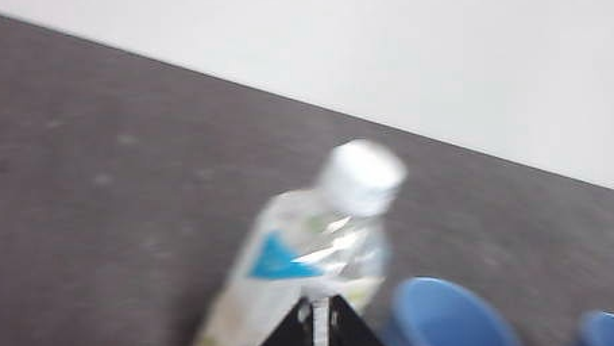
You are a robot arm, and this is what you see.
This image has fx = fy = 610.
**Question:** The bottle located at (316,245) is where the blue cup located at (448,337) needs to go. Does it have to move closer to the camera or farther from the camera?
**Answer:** Closer

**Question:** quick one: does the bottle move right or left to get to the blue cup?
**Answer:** Right

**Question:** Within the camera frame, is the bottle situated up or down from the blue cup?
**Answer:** Up

